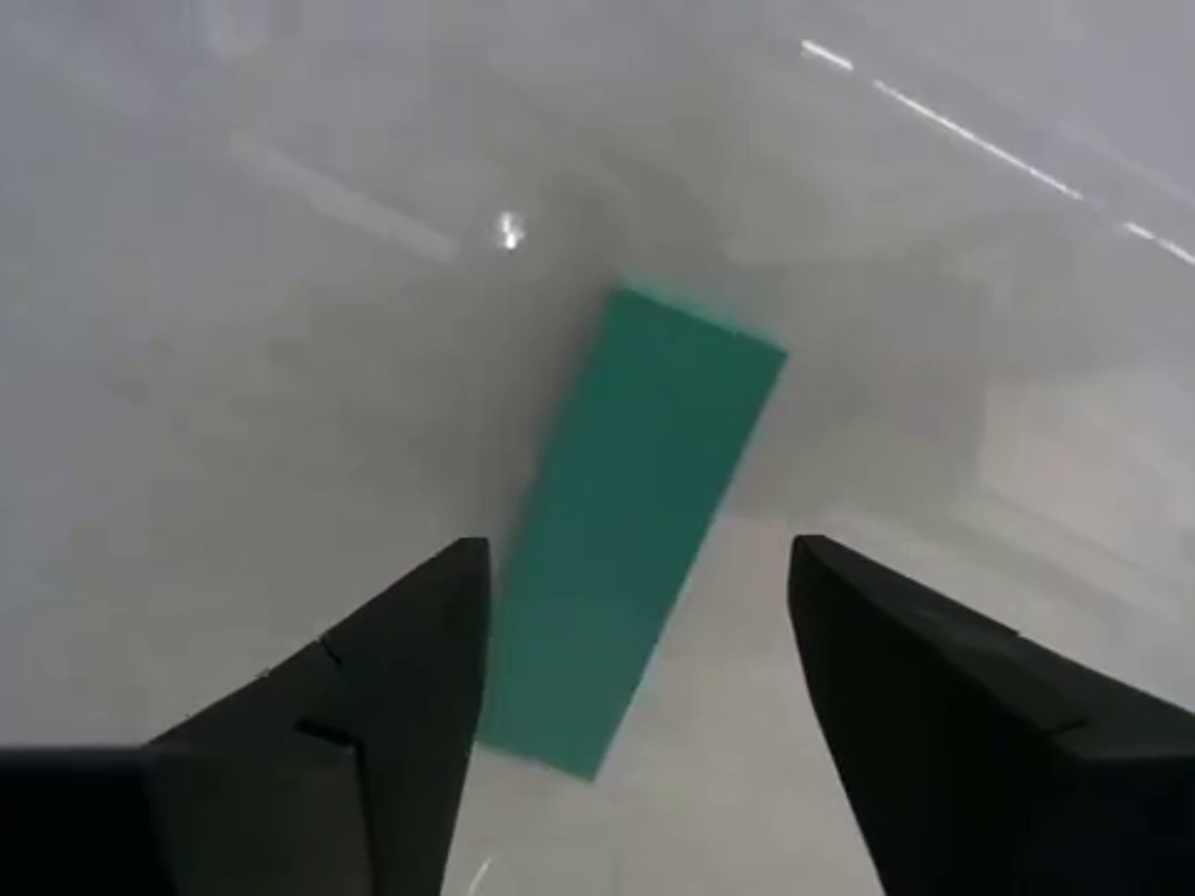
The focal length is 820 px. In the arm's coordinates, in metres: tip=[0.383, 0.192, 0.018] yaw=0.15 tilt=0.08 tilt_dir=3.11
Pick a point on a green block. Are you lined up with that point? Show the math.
Green block: pixel (678, 374)
Where the gripper would land: (661, 550)
Offset right in the image: about 0.002 m
Offset up in the image: about 0.026 m
Image right, in the arm's axes = (cos(yaw), sin(yaw)) = (cos(0.15), sin(0.15)) = (0.989, 0.149)
Image up, in the arm's axes = (-sin(yaw), cos(yaw)) = (-0.149, 0.989)
Move = offset right * image right + offset up * image up = 0.002 * (0.989, 0.149) + 0.026 * (-0.149, 0.989) = (-0.002, 0.026) m
Goal = tip + move = (0.383, 0.192) + (-0.002, 0.026) = (0.381, 0.218) m
Length of the move = sqrt((-0.002)^2 + 0.026^2) = 0.026 m
Lined up (within 0.02 m)? 0.026 >= 0.02, so no
